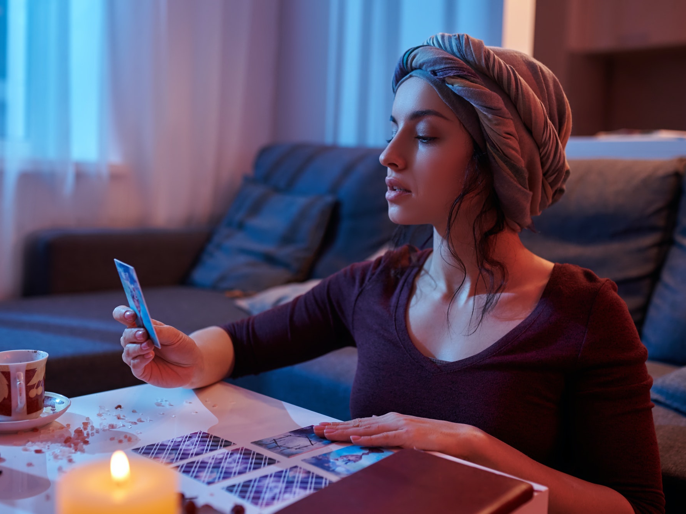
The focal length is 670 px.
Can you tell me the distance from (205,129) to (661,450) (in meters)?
2.33

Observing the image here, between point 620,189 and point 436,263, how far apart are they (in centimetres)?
89

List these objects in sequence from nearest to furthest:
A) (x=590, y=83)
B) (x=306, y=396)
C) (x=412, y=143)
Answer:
(x=412, y=143) → (x=306, y=396) → (x=590, y=83)

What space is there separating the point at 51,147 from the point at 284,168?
35.2 inches

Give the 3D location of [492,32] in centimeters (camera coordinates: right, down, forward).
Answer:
(60, -90, 269)

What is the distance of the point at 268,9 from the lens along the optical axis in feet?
10.6

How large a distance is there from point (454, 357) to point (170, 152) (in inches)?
83.7

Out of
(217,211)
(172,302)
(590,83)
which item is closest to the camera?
(172,302)

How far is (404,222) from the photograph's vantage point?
1.02 metres

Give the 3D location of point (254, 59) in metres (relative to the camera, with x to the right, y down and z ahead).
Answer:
(-0.43, -0.95, 3.22)

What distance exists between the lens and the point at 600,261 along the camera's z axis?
172 centimetres

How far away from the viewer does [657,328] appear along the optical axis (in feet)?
5.33

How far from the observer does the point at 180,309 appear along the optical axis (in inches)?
80.9

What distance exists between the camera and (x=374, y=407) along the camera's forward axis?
1.03m

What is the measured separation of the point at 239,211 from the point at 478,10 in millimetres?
1256

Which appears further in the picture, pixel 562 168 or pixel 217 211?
pixel 217 211

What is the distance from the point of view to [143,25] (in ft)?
8.59

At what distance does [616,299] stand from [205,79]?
2355 millimetres

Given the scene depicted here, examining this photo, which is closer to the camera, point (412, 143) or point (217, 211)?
point (412, 143)

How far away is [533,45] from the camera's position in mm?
3502

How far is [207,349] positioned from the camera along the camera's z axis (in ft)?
3.52

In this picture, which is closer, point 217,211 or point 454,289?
point 454,289

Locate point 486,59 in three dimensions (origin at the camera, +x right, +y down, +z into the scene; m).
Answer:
(0.21, -0.28, 0.97)
